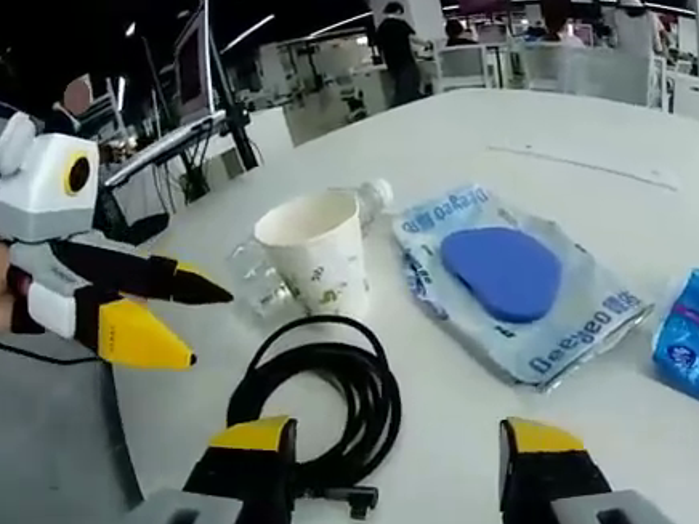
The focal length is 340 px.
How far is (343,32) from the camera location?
14.245ft

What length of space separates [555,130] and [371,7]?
5.118 metres

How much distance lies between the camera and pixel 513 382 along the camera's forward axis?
0.531 ft

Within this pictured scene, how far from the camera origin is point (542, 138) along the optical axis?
46.0cm

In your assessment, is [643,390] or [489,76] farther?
[489,76]

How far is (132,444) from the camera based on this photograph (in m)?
0.190

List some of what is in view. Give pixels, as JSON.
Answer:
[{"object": "flat clear packet", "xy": [520, 289]}]

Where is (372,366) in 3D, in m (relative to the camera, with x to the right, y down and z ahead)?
(0.013, 0.060, 0.189)

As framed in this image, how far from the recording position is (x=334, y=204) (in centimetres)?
23.4

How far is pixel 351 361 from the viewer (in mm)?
200

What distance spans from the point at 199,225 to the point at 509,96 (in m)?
0.854

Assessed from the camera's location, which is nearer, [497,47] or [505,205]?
[505,205]

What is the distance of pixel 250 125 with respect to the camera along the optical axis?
187.5 cm

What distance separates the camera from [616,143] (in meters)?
0.397

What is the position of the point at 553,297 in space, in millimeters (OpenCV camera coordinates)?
(132, 22, 190)

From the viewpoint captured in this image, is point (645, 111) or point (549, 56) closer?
point (645, 111)

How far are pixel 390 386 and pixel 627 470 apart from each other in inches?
5.36

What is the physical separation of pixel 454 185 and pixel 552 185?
0.118m
